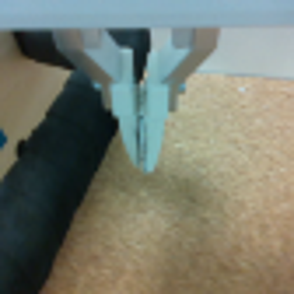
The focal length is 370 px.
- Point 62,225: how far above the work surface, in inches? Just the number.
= 0.7
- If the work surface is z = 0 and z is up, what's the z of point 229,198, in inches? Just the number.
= 0.0
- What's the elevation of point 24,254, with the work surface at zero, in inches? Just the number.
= 1.4
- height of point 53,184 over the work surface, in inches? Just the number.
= 1.6
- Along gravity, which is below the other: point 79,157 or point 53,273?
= point 53,273
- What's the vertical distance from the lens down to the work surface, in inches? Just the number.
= 10.5
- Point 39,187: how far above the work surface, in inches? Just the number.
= 1.8
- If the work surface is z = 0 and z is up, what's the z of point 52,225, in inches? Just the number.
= 1.1
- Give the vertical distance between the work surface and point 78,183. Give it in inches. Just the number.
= 0.9
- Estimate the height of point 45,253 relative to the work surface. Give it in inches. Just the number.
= 0.9
